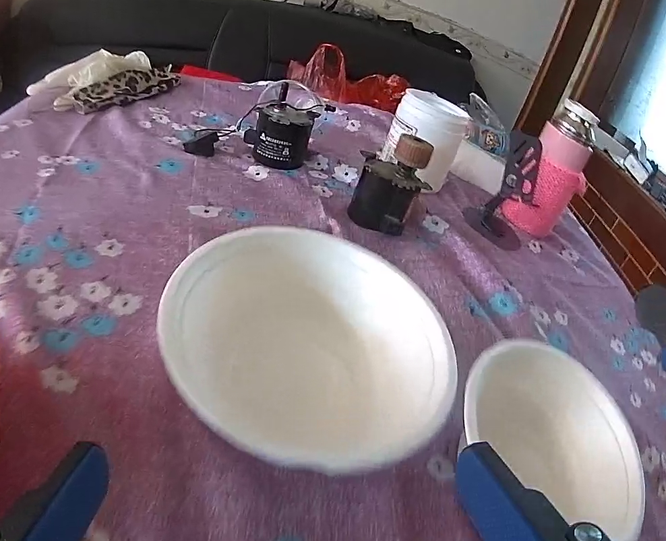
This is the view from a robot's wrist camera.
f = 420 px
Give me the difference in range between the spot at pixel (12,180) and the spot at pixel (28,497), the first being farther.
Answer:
Roughly 0.233 metres
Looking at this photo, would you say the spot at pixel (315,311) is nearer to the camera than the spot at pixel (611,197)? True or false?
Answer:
True
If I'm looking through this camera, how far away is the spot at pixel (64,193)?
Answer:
Roughly 0.299 metres
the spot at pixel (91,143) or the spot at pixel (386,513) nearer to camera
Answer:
The spot at pixel (386,513)
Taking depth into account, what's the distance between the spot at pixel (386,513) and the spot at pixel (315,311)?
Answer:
Roughly 0.130 metres
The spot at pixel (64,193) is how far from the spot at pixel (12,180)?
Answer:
Roughly 0.067 metres
